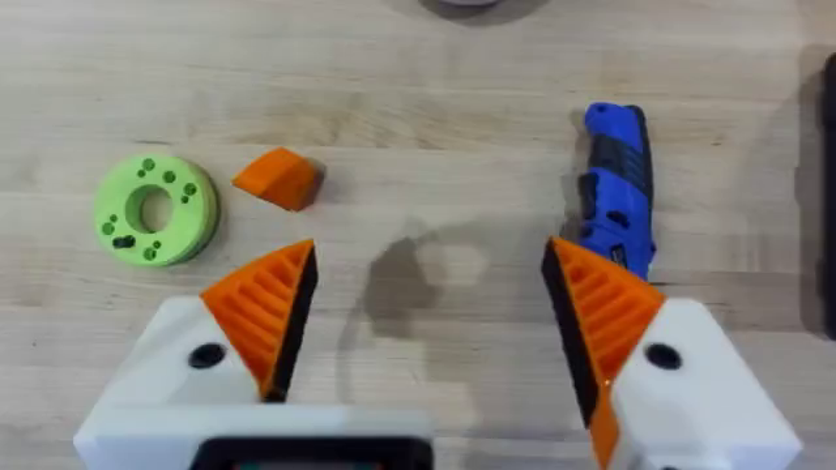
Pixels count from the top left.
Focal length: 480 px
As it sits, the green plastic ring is 0.028 m tall.
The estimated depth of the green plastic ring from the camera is 0.366 m.
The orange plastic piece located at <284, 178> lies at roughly 0.322 m from the camera.
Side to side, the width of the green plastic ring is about 0.091 m.
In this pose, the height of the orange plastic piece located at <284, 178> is 0.086 m.
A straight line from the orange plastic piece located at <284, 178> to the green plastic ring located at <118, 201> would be 0.147 m long.
